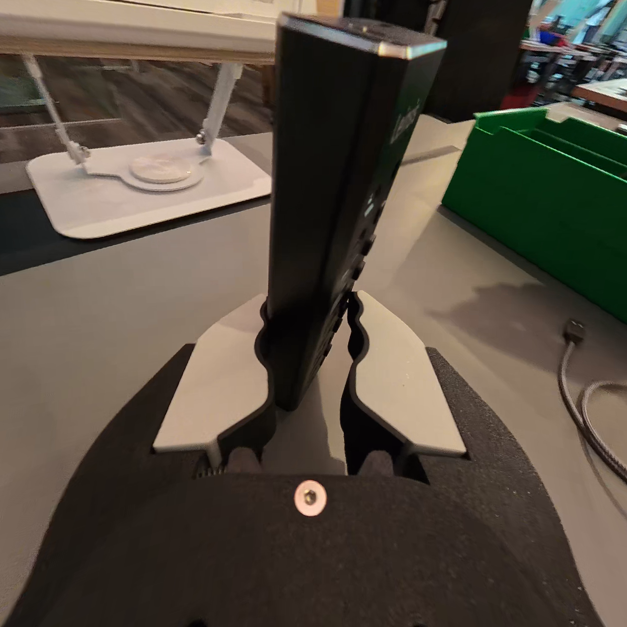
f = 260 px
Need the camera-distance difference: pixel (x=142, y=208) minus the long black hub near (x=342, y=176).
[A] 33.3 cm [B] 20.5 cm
B
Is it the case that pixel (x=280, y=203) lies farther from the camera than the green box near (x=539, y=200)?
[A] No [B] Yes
A
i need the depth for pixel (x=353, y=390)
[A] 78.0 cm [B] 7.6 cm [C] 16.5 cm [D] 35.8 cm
B
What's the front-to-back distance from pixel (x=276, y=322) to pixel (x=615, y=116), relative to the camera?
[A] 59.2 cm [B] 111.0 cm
B
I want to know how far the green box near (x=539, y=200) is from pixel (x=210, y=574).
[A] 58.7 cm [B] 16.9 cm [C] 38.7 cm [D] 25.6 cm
C
